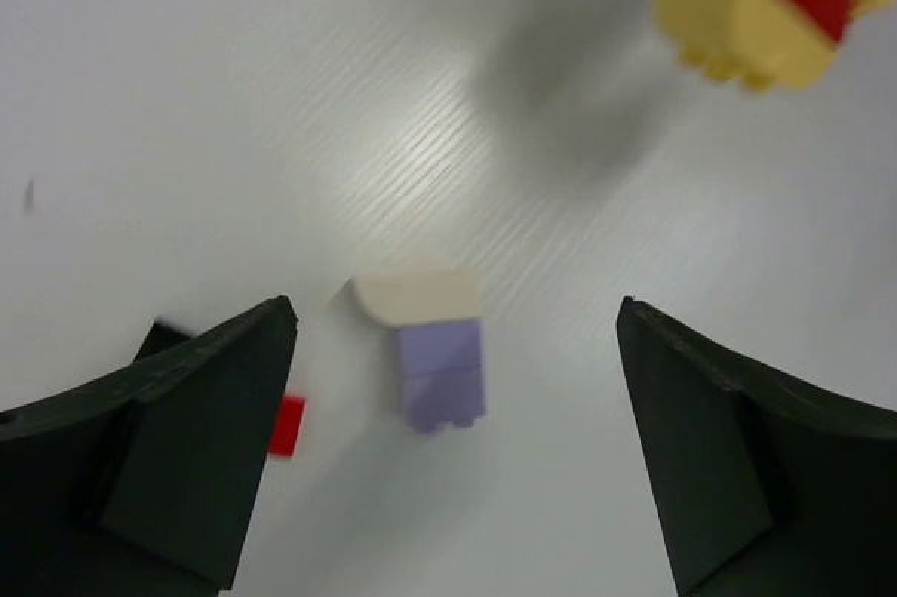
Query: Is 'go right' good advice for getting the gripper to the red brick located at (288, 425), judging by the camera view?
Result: No
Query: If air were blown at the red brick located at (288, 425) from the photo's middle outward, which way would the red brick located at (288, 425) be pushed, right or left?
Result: Left
